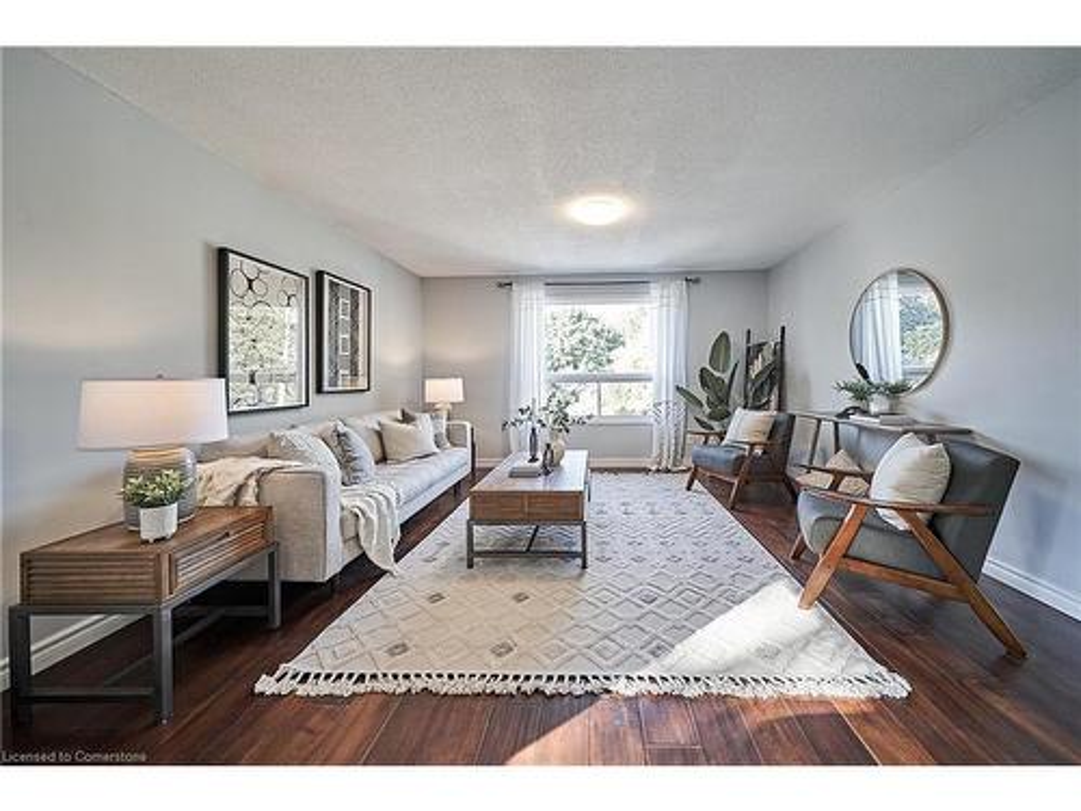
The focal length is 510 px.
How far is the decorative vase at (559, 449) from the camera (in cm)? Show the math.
Edge pixels: (558, 431), (557, 466)
Physical span: about 24.6 cm
Span in the image = sqrt((558 - 557)^2 + (466 - 431)^2) = 35 px
Distance = focal length * physical span / span in the image = 510 * 24.6 / 35 = 358.5 cm
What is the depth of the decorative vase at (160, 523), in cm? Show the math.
Edge pixels: (158, 506), (158, 541)
Physical span: about 12.1 cm
Span in the image = 541 - 506 = 35 px
Distance = focal length * physical span / span in the image = 510 * 12.1 / 35 = 176.3 cm
